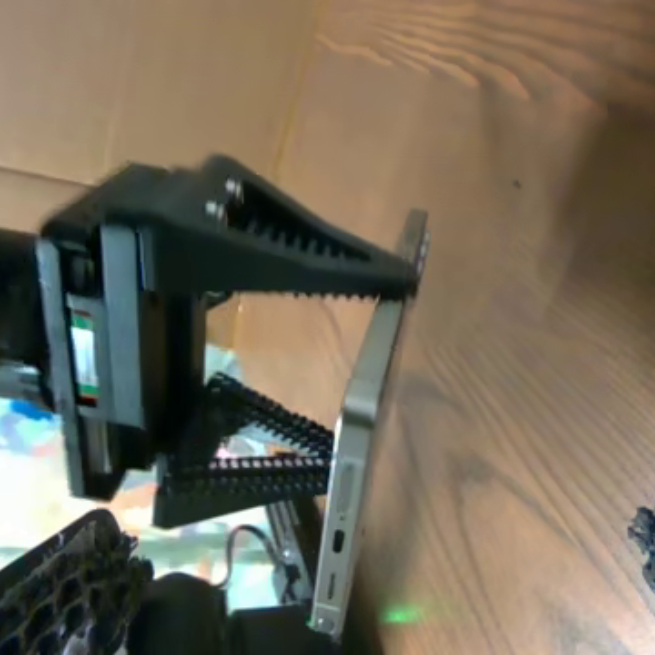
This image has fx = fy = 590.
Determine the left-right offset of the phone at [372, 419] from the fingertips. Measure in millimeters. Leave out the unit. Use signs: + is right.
1

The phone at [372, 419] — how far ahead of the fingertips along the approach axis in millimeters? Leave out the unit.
40

